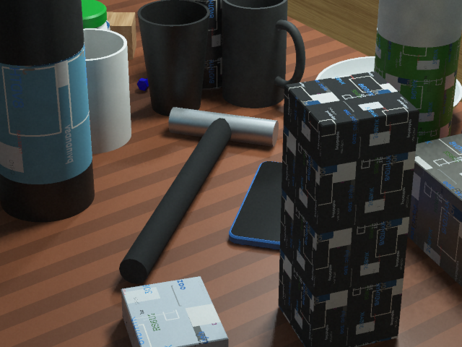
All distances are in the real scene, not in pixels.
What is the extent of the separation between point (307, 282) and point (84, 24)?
17.47 inches

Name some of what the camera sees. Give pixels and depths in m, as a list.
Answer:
- box (345,208): 0.794 m
- cup (174,52): 1.154 m

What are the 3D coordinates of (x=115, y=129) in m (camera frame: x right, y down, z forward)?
(-0.116, -0.044, 1.127)

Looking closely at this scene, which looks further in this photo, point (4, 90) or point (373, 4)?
point (373, 4)

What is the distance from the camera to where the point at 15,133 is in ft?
3.200

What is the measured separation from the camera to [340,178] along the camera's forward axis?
78.0cm

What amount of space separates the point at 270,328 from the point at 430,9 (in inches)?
12.25

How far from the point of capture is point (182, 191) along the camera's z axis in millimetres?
1019

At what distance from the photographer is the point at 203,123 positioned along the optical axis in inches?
45.02

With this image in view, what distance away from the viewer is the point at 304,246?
0.826 meters

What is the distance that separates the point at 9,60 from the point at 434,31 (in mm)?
368

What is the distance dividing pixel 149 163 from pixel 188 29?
5.69 inches

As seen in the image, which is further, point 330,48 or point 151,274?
point 330,48

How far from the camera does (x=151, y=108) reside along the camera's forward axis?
3.997ft

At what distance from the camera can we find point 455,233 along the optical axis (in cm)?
92.4

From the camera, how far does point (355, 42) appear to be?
3.555 meters

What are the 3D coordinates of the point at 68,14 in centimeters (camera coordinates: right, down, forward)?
(-13.6, -13.3, 93.9)

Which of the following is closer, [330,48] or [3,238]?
[3,238]
